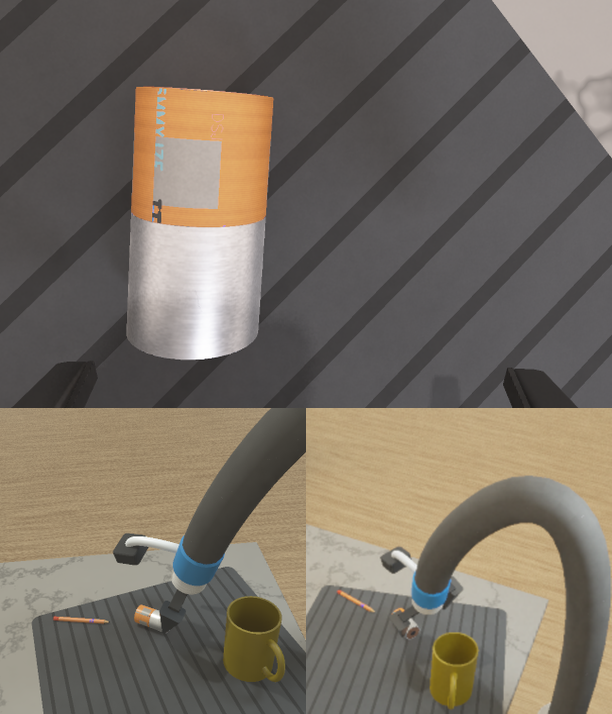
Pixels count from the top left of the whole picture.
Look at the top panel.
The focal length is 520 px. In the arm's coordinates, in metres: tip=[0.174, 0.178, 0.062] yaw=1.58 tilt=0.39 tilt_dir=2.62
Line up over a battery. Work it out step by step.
Battery: pixel (197, 220)
Where the gripper would land: (277, 310)
Offset right in the image ≈ -0.023 m
Offset up in the image ≈ 0.035 m
Image right, in the arm's axes = (cos(yaw), sin(yaw)) = (cos(1.58), sin(1.58)) = (-0.009, 1.000)
Image up, in the arm's axes = (-sin(yaw), cos(yaw)) = (-1.000, -0.009)
Move = offset right × image right + offset up × image up = -0.023 × (-0.009, 1.000) + 0.035 × (-1.000, -0.009) = (-0.035, -0.023) m
Target = tip + move = (0.174, 0.178) + (-0.035, -0.023) = (0.139, 0.155) m
Length of the move = √((-0.035)² + (-0.023)²) = 0.042 m
Lined up before moving (within 0.02 m)? 0.042 ≥ 0.02, so no
